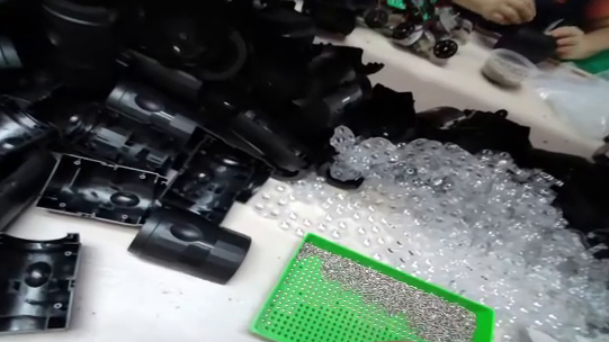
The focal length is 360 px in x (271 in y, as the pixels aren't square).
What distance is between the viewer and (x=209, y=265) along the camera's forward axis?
1.099 feet

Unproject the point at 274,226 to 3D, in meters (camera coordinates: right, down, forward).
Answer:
(-0.036, 0.089, 0.421)

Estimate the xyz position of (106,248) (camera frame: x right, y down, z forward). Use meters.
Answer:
(-0.200, 0.103, 0.332)

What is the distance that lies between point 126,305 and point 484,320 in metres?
0.393

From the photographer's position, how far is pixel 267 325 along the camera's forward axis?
329 mm

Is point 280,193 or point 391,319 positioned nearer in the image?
point 391,319

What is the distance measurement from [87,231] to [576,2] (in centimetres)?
129.5

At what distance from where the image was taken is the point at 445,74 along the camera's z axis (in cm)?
84.5

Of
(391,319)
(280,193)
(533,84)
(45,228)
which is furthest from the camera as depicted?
(533,84)

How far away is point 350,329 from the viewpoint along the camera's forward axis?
355mm

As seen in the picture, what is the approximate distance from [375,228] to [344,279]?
11.3 cm

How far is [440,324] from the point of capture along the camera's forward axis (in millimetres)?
391

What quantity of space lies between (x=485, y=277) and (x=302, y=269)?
0.253m

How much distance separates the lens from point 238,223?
40.6cm

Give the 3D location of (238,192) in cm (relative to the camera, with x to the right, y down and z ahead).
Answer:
(-7.7, 3.4, 40.4)

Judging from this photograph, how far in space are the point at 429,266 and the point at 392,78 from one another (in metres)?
0.486

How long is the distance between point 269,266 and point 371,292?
122 mm

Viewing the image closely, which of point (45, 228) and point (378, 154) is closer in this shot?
point (45, 228)

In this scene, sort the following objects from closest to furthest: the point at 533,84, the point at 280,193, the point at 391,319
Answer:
the point at 391,319, the point at 280,193, the point at 533,84

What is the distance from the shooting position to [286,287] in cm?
36.2

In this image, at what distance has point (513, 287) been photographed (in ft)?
1.536

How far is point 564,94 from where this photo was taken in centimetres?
88.8
